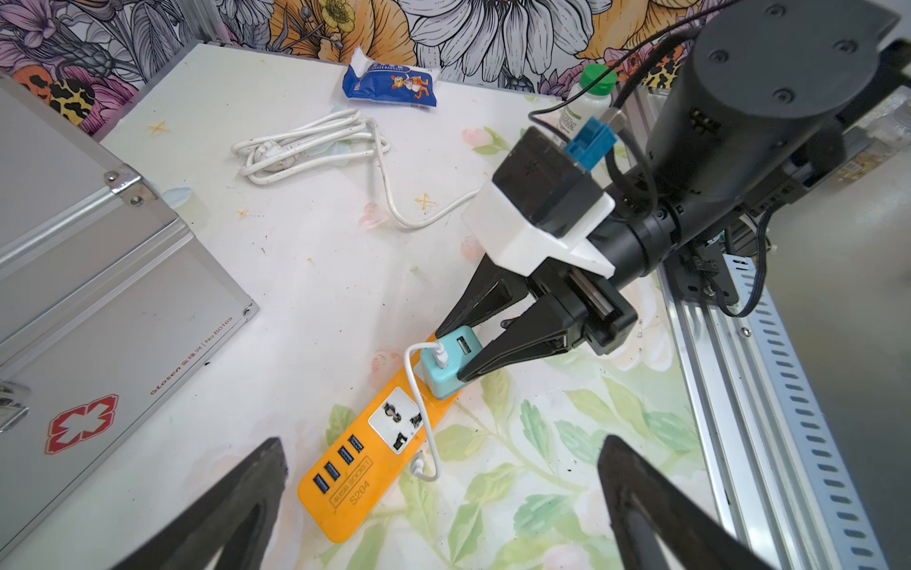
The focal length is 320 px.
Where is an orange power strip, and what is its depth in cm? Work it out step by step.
Pixel: (364, 474)
Opposite edges: (345, 431), (400, 473)
Span in the image = √((400 − 345)² + (473 − 431)²) = 69 px
True span ≈ 5.0 cm
Depth = focal length × true span / span in the image = 320 × 5.0 / 69 = 23.2 cm
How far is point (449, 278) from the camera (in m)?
0.35
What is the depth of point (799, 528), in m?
0.26
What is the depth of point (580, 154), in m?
0.12
